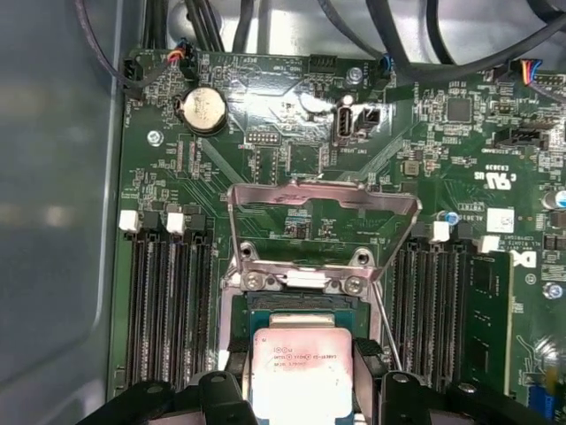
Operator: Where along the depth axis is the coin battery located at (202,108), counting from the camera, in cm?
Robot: ~16.4cm.
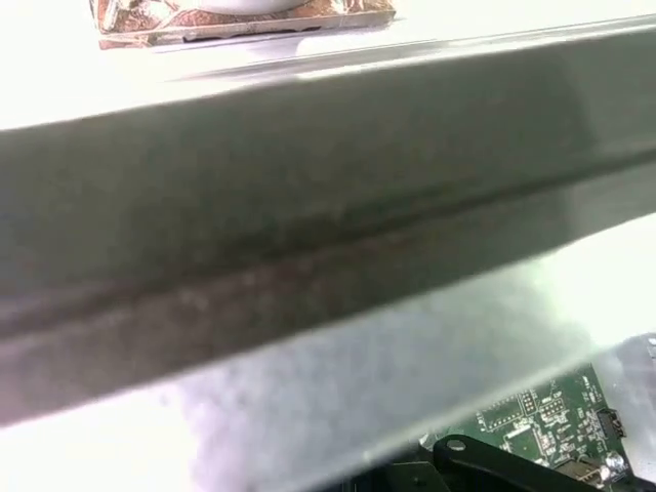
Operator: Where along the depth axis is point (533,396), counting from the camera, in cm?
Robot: ~18.7cm.
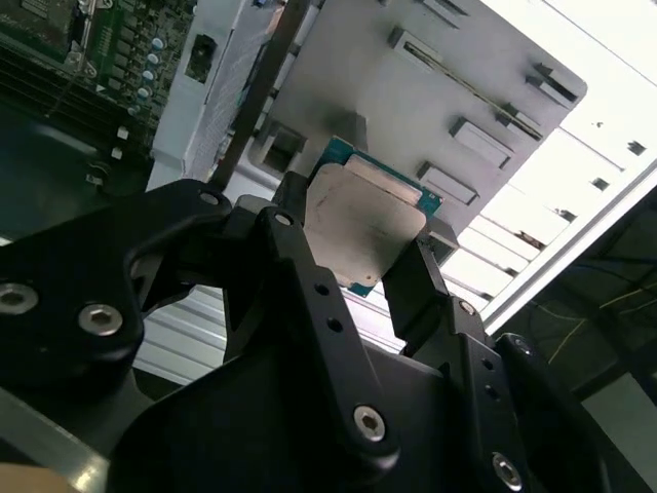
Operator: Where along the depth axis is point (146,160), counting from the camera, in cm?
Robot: ~36.7cm.
